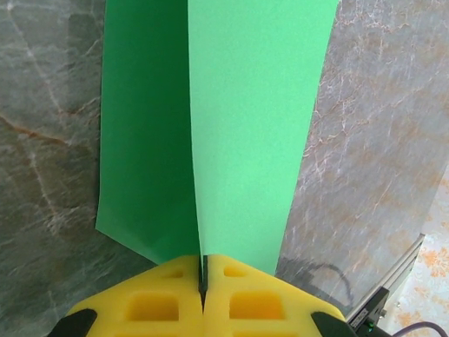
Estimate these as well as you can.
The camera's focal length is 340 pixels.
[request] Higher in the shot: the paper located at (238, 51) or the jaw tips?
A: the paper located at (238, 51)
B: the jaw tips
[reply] A
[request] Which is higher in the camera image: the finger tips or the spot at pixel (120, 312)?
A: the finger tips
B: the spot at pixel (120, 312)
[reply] A
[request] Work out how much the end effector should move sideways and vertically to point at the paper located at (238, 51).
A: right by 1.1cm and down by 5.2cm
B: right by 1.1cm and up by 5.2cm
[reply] B
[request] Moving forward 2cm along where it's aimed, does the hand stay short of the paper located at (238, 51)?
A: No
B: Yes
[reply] B
